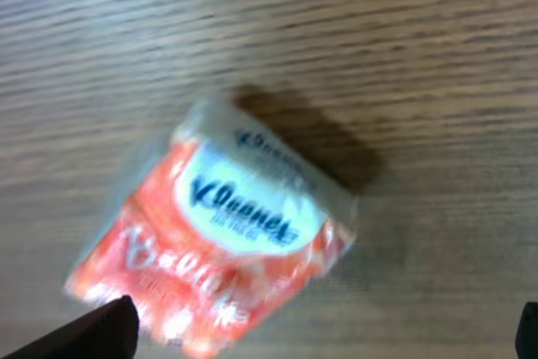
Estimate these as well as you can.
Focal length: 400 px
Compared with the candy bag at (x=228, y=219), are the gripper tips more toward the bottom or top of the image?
Bottom
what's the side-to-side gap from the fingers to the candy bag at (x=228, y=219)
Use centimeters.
Left by 2.4 centimeters
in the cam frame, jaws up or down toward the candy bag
Up
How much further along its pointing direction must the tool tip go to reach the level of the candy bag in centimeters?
1.4 centimeters
